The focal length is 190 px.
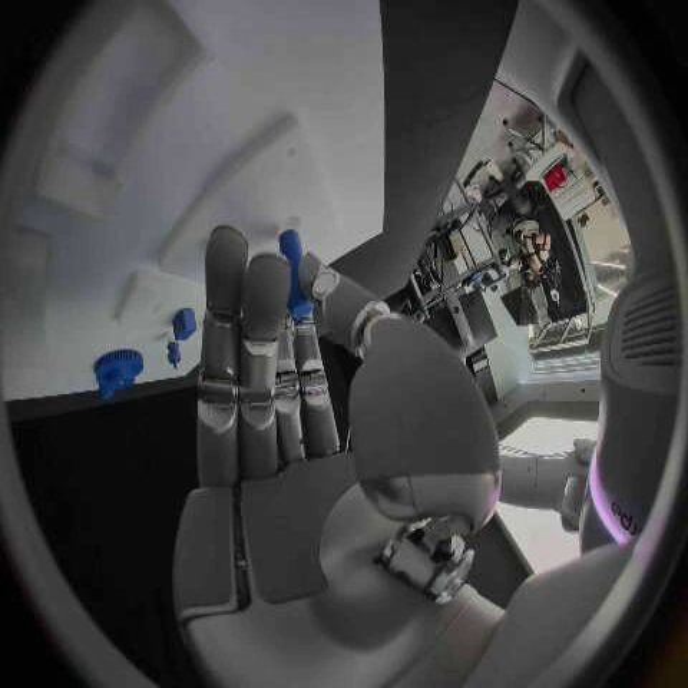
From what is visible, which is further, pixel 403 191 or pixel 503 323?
pixel 503 323

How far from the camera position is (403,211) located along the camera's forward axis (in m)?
0.203

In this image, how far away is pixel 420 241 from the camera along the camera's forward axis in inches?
12.25

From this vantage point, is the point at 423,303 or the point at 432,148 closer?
the point at 432,148

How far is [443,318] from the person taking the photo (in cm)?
123.8

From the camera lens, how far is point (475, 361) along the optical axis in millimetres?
3025

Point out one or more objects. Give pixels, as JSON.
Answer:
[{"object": "small blue peg", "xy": [293, 271]}]

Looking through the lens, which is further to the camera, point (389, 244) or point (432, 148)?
point (389, 244)

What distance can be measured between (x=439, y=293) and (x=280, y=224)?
1.248 meters

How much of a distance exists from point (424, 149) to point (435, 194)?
0.081 meters

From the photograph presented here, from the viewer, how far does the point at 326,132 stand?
8.2 centimetres

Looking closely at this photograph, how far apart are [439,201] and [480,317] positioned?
4.189 feet

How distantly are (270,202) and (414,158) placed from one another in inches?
4.93

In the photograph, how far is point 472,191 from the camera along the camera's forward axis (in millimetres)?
1547

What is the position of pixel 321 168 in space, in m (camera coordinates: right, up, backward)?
(-0.011, 0.089, -0.103)

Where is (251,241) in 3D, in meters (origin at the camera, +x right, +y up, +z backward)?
(-0.065, 0.061, -0.127)

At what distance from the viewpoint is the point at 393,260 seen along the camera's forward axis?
13.34 inches

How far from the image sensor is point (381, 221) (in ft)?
0.638
